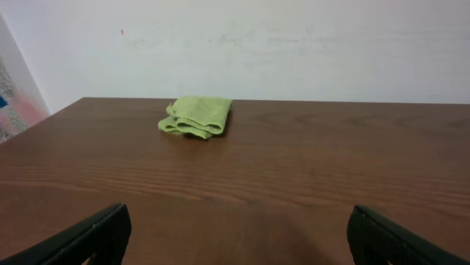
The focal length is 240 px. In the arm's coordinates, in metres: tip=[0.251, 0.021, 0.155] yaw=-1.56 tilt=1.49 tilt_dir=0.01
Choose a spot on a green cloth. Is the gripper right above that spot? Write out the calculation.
Green cloth: at (198, 113)
Where the gripper would land: below the picture
Gap right in the picture ≈ -0.079 m
Gap up in the picture ≈ 0.370 m
Picture right, in the arm's axes = (cos(yaw), sin(yaw)) = (cos(-1.56), sin(-1.56)) = (0.011, -1.000)
Picture up, in the arm's axes = (-sin(yaw), cos(yaw)) = (1.000, 0.011)
Move = gap right × picture right + gap up × picture up = -0.079 × (0.011, -1.000) + 0.370 × (1.000, 0.011) = (0.369, 0.083) m
Target = tip + move = (0.251, 0.021) + (0.369, 0.083) = (0.620, 0.104) m
Distance to move = √(0.369² + 0.083²) = 0.378 m
Lined up (within 0.02 m)? 0.378 ≥ 0.02, so no
